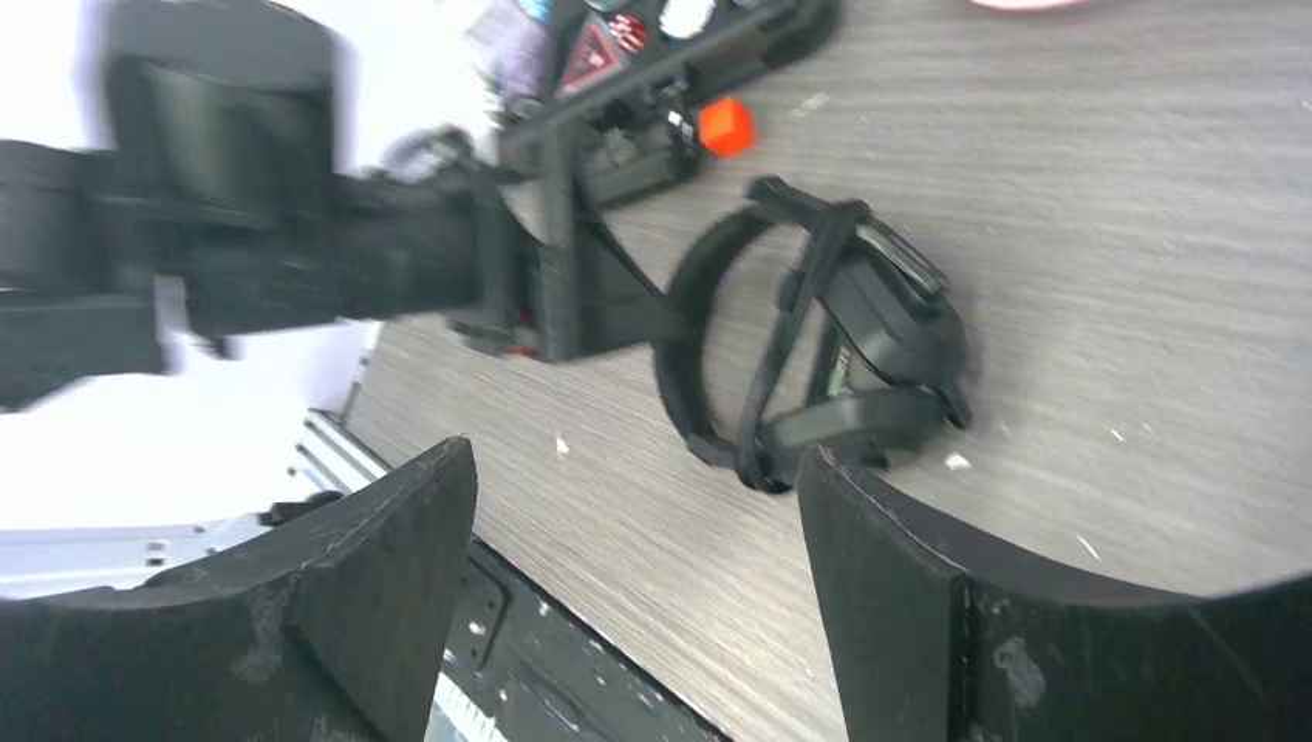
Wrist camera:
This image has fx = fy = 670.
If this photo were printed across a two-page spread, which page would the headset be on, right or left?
Right.
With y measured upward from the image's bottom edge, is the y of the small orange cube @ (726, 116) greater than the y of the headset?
Yes.
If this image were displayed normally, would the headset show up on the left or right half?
Right.
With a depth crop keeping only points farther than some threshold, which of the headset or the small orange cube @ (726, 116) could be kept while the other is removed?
The small orange cube.
